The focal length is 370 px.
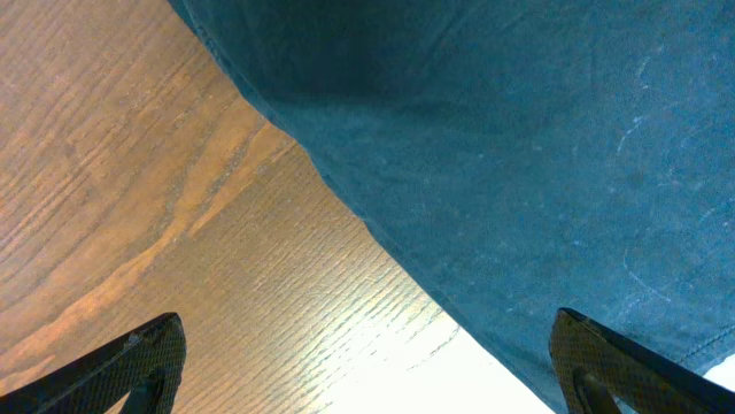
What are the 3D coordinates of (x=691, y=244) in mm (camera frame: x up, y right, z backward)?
(-24, 198, -223)

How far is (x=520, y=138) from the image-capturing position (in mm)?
222

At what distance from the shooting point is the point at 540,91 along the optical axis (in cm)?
21.8

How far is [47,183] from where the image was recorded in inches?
10.16

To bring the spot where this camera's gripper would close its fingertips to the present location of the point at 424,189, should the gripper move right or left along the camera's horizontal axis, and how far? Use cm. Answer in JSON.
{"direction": "right", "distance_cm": 3.7}

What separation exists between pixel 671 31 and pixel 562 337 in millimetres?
214

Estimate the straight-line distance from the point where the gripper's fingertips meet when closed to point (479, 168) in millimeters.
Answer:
159

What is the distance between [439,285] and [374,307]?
45 mm

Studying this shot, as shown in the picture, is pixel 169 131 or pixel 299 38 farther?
pixel 169 131

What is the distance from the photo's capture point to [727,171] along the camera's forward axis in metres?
0.22

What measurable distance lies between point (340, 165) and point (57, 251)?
21.2 cm

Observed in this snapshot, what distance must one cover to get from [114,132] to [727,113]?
0.38 meters

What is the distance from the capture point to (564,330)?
0.298 feet

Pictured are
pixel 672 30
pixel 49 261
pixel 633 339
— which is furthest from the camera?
pixel 49 261

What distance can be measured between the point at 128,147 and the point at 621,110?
1.029 ft

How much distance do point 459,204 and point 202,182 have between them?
0.555 ft

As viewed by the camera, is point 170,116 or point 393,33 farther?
point 170,116

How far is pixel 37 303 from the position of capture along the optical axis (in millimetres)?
267

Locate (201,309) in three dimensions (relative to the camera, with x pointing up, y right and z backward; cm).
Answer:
(-7.2, -11.3, -25.8)

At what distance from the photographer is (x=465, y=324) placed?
241 millimetres

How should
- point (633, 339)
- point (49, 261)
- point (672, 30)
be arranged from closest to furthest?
point (672, 30), point (633, 339), point (49, 261)

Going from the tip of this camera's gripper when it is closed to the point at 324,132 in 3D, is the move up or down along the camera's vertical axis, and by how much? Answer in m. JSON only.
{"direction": "up", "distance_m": 0.080}

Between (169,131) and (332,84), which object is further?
(169,131)

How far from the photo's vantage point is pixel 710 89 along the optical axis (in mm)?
211

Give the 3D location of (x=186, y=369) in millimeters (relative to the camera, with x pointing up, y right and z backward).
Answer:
(-117, -126, -263)

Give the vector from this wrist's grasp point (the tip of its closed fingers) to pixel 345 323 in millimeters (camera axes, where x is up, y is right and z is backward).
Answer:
(-45, -13, -156)

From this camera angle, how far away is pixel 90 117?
252 mm
